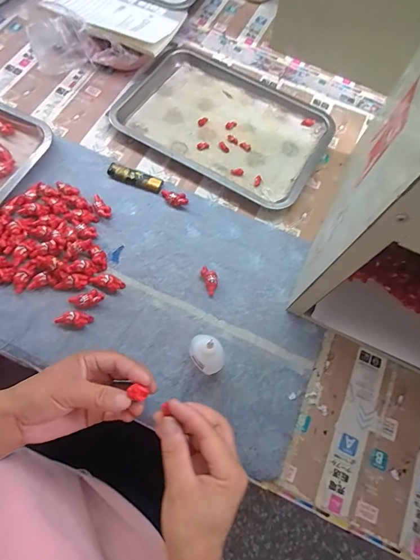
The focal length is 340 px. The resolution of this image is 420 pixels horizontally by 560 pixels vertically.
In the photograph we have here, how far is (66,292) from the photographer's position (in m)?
0.422

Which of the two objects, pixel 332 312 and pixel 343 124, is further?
pixel 343 124

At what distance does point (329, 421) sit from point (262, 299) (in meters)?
0.164

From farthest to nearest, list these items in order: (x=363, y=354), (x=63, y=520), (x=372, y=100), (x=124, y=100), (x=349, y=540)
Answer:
1. (x=349, y=540)
2. (x=372, y=100)
3. (x=124, y=100)
4. (x=363, y=354)
5. (x=63, y=520)

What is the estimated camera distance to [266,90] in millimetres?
572

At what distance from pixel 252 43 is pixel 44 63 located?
1.184 ft

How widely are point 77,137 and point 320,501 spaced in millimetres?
585

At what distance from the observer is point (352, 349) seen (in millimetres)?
427

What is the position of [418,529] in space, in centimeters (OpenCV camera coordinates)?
(22.3, 26.7, 36.0)

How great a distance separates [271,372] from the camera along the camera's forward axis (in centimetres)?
41.0

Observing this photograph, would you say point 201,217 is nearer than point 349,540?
Yes

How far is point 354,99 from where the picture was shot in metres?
0.582

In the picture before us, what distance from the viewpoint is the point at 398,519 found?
365mm

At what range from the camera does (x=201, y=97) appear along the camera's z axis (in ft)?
1.828

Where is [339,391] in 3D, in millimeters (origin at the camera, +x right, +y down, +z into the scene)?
(157, 134, 406)

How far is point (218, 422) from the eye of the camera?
1.021 feet

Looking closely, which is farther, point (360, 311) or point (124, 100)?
point (124, 100)

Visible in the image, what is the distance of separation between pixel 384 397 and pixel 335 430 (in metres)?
0.075

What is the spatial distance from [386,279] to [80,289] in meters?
0.395

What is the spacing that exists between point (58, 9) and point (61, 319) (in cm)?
44.9

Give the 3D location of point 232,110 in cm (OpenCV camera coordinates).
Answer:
(3.7, -27.9, 55.2)

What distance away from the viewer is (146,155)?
0.510 m

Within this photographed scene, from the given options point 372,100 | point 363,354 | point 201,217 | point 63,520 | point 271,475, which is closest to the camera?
point 63,520
